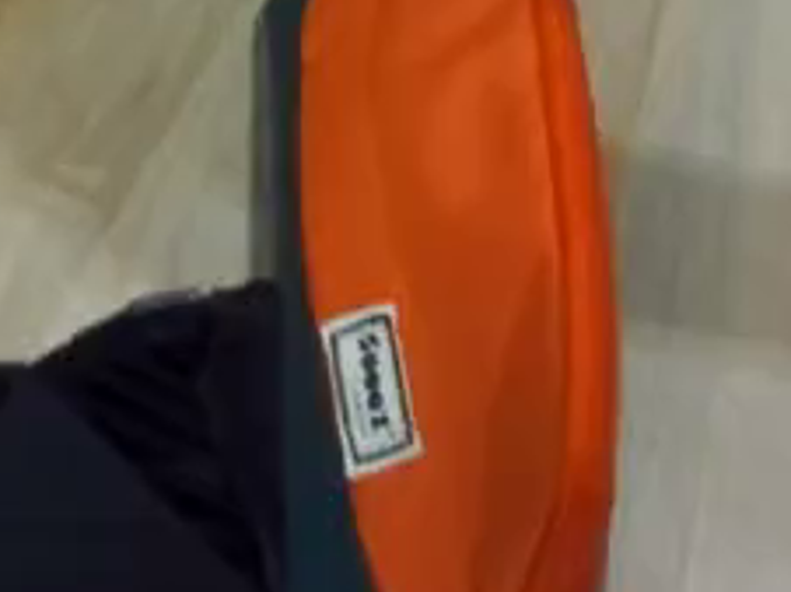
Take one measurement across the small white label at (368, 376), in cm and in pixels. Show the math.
Physical span: about 3.6 cm
Endpoints: (357, 311), (384, 466)
Span in the image = sqrt((384 - 357)^2 + (466 - 311)^2) = 157 px
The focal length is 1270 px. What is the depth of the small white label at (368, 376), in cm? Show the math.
Depth = focal length * physical span / span in the image = 1270 * 3.6 / 157 = 29.1 cm
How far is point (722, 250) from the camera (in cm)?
41.9
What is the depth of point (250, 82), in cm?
38.5
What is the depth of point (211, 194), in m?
0.359
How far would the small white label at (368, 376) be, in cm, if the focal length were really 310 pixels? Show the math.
Depth = focal length * physical span / span in the image = 310 * 3.6 / 157 = 7.1 cm
